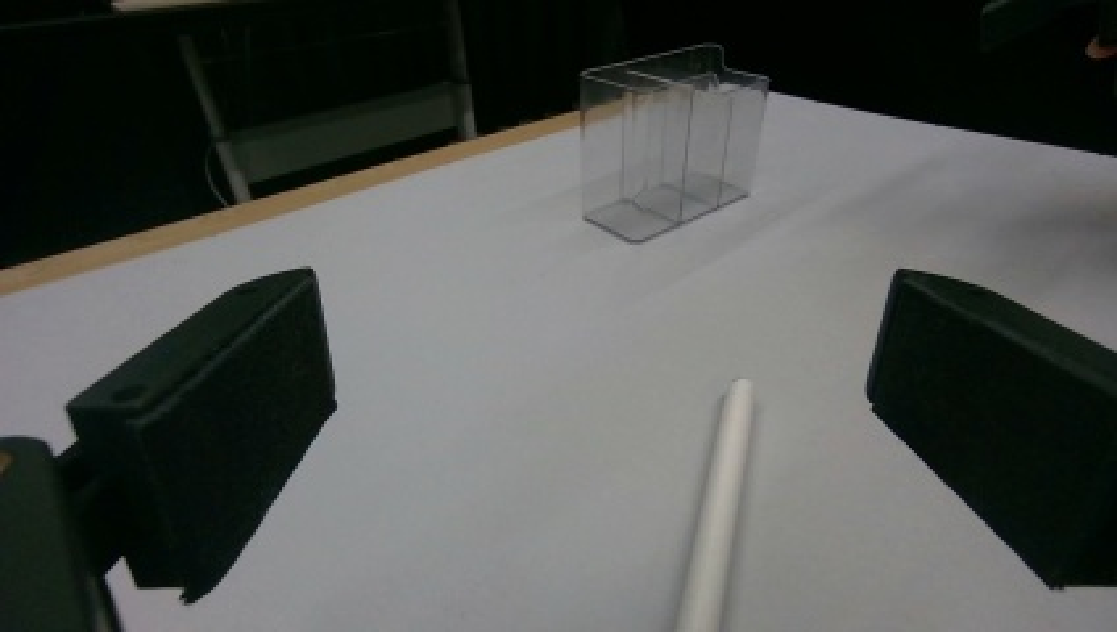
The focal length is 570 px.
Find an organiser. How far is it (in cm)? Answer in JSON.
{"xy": [673, 109], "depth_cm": 34.7}
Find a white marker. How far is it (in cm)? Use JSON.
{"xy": [712, 554], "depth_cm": 18.7}
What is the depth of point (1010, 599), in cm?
17.9
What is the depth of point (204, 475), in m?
0.06
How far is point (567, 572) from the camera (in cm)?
19.4
